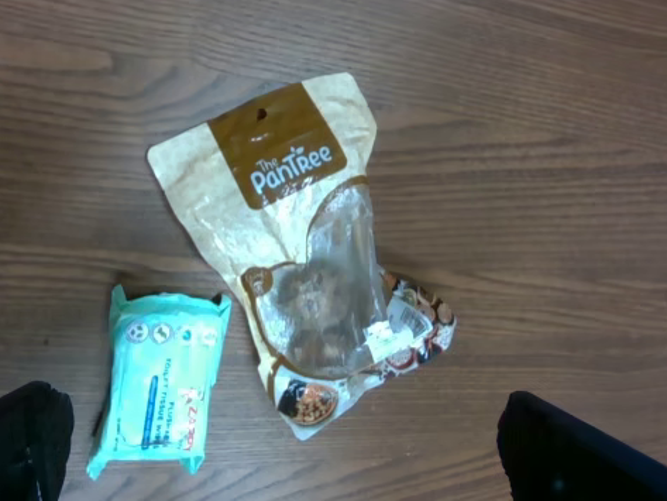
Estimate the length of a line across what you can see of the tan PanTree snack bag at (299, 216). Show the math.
Physical size ≈ 20.9 cm
Edge pixels: (244, 104), (381, 380)
Apparent size = sqrt((381 - 244)^2 + (380 - 104)^2) = 308 px
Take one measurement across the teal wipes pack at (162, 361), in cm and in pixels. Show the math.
Physical size ≈ 10.8 cm
Edge pixels: (149, 459), (172, 294)
Apparent size = sqrt((172 - 149)^2 + (459 - 294)^2) = 167 px
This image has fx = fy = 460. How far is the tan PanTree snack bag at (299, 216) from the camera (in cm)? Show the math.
Distance from the camera = focal length * physical size / apparent size = 460 * 20.9 / 308 = 31.2 cm
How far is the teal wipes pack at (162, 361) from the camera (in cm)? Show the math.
Distance from the camera = focal length * physical size / apparent size = 460 * 10.8 / 167 = 29.7 cm
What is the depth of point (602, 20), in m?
0.380
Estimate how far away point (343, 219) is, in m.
0.298
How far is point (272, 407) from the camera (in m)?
0.347
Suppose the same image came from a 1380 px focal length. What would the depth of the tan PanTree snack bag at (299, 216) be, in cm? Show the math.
Distance from the camera = focal length * physical size / apparent size = 1380 * 20.9 / 308 = 93.6 cm
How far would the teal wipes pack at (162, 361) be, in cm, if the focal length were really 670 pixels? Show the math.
Distance from the camera = focal length * physical size / apparent size = 670 * 10.8 / 167 = 43.3 cm
